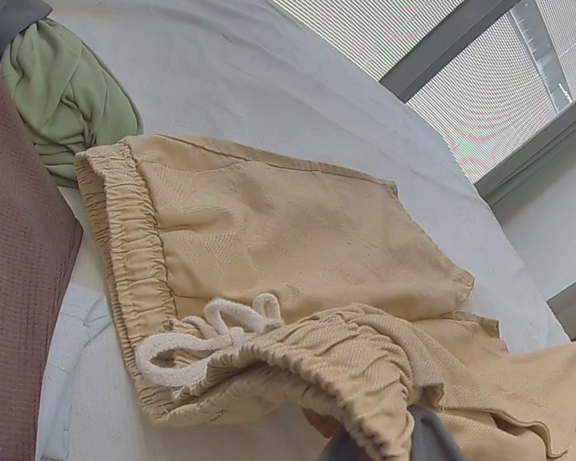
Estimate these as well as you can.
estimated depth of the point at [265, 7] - 83 centimeters
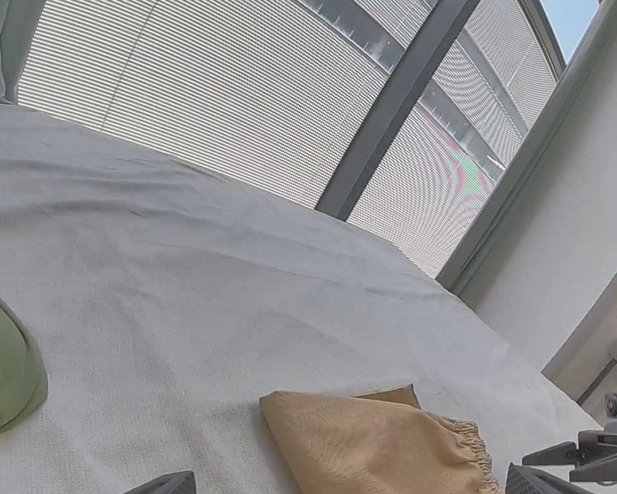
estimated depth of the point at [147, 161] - 83 centimeters
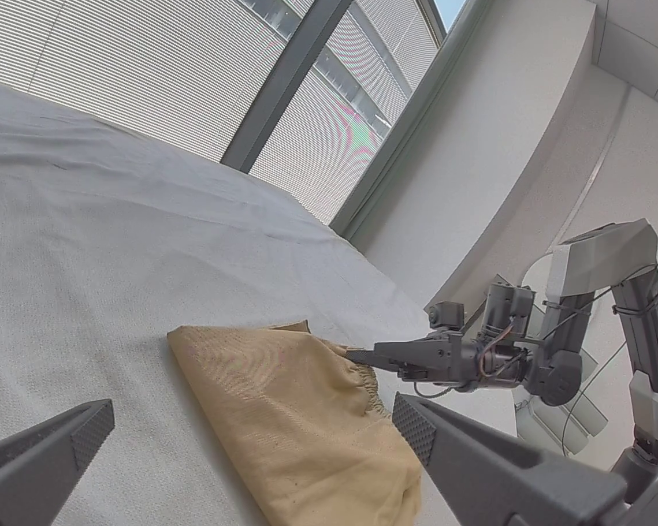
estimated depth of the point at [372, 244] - 225 centimeters
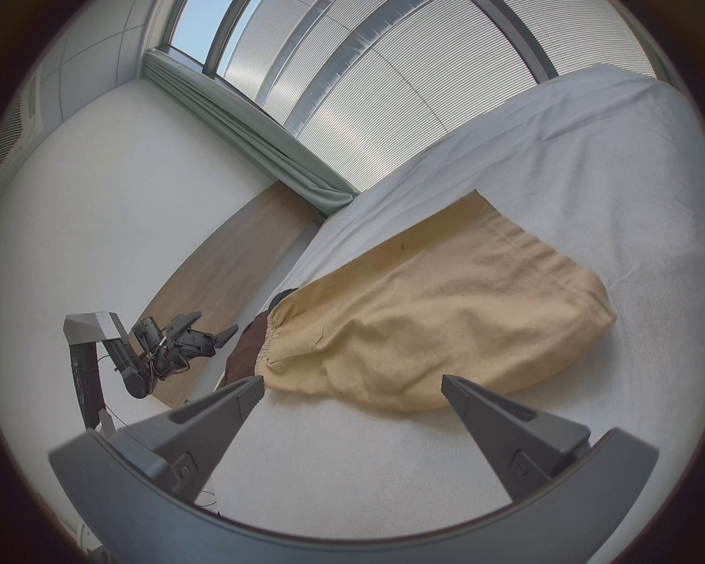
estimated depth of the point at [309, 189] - 117 centimeters
